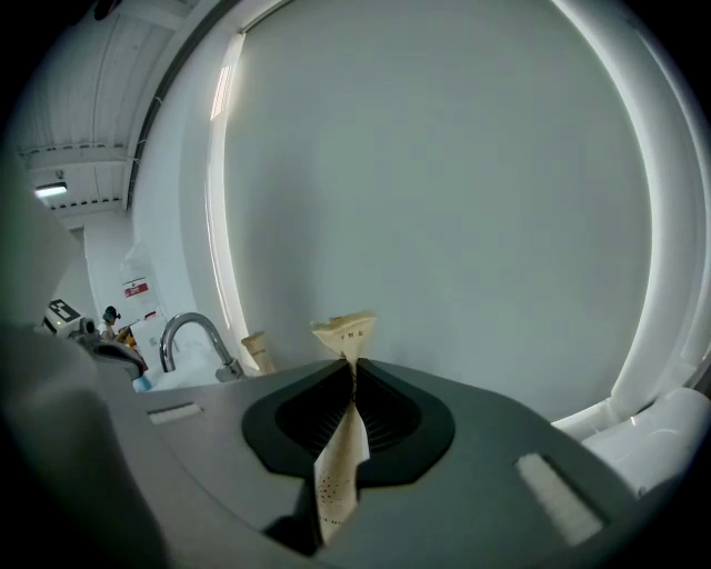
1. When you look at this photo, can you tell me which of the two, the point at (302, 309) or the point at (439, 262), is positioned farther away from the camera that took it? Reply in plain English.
the point at (302, 309)
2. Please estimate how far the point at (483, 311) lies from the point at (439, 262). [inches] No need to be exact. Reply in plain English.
6 inches or so.
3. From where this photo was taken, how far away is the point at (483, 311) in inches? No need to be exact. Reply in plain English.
It's about 12 inches away.
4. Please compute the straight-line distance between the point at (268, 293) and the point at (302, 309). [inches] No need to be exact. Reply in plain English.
5 inches or so.
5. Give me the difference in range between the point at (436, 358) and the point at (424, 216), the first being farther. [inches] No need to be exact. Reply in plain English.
Looks like 2 inches.
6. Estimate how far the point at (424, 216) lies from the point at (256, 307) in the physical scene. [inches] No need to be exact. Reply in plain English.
Roughly 23 inches.
